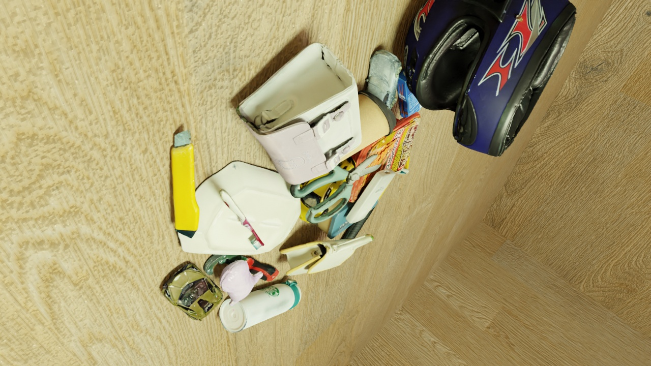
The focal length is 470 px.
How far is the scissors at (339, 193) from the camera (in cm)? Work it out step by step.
Edges: (290, 192), (377, 156)
True span parallel to the image plane: about 15.8 cm
Span in pixels = sqrt((377 - 290)^2 + (192 - 156)^2) = 94 px
Depth = focal length * true span / span in pixels = 470 * 15.8 / 94 = 79.0 cm
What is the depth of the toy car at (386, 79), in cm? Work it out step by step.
Edges: (380, 49), (390, 109)
True span parallel to the image plane: about 10.5 cm
Span in pixels = sqrt((390 - 380)^2 + (109 - 49)^2) = 61 px
Depth = focal length * true span / span in pixels = 470 * 10.5 / 61 = 80.9 cm
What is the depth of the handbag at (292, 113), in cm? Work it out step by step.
Edges: (265, 151), (353, 77)
True span parallel to the image plane: about 16.2 cm
Span in pixels = sqrt((353 - 265)^2 + (151 - 77)^2) = 115 px
Depth = focal length * true span / span in pixels = 470 * 16.2 / 115 = 66.2 cm
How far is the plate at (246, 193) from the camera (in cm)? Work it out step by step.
Edges: (178, 232), (290, 232)
True span parallel to the image plane: about 17.8 cm
Span in pixels = 290 - 178 = 112 px
Depth = focal length * true span / span in pixels = 470 * 17.8 / 112 = 74.7 cm
